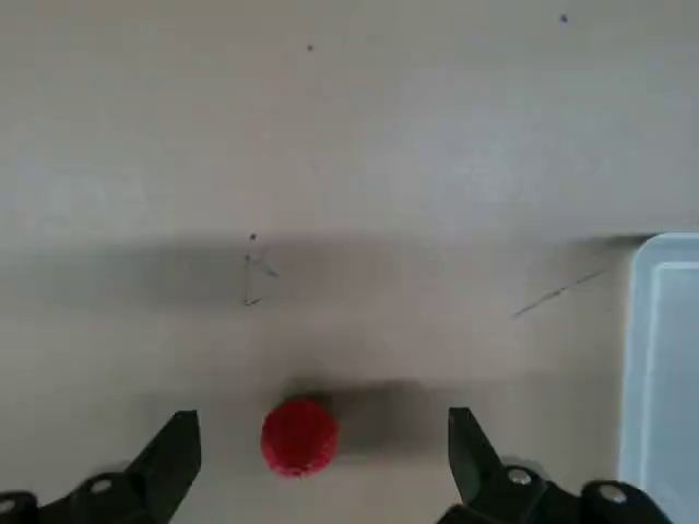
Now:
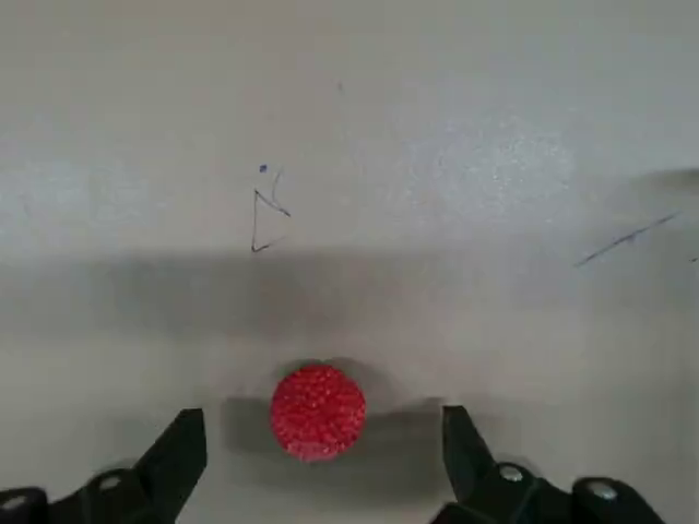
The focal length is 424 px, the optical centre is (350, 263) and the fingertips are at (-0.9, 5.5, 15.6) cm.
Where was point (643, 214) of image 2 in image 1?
[569, 274]
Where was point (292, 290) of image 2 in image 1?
[278, 336]
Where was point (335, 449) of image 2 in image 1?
[313, 469]
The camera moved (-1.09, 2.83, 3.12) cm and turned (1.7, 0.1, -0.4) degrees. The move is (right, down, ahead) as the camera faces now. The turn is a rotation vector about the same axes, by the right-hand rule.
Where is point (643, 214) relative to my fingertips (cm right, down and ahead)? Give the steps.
In image 1: (569, 274)
Lens distortion: small
With the camera's turn undone = (569, 274) rotated by (-1.7, -0.1, 0.4) degrees = (568, 288)
Parallax in x = 568 - 643 = -75 px
Pixels from centre = 568 - 350 = 218 px
Depth = (focal length * move right - pixels from centre * move ahead) / parallax = (424 * (-1.09) - 218 * 3.12) / (-75) = (-462.16 - 680.16) / (-75) = -1142.32 / (-75) = 15.2 cm
Right of the camera = (x - centre x) * depth / focal length = (643 - 350) * 15.2 / 424 = 10.5 cm
Down from the camera = (y - centre y) * depth / focal length = (214 - 263) * 15.2 / 424 = -1.8 cm
From the fingertips = (right, down, depth) - fingertips = (10.5, -1.8, 15.2) - (-0.9, 5.5, 15.6) = (11.4, -7.3, -0.4) cm
Between the fingers? no
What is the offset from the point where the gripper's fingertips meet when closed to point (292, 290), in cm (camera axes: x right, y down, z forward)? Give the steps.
In image 1: (278, 336)
Lens distortion: small
With the camera's turn undone = (278, 336) rotated by (-1.7, -0.1, 0.4) degrees = (276, 349)
Parallax in y = 349 - 290 = 59 px
Pixels from centre = 349 - 263 = 86 px
Depth = (focal length * move down - pixels from centre * move ahead) / parallax = (424 * 2.83 - 86 * 3.12) / 59 = (1199.92 - 268.32) / 59 = 931.6 / 59 = 15.8 cm
Right of the camera = (x - centre x) * depth / focal length = (292 - 350) * 15.8 / 424 = -2.2 cm
Down from the camera = (y - centre y) * depth / focal length = (290 - 263) * 15.8 / 424 = 1.0 cm
From the fingertips = (right, down, depth) - fingertips = (-2.2, 1.0, 15.8) - (-0.9, 5.5, 15.6) = (-1.3, -4.5, 0.2) cm
Between the fingers? no
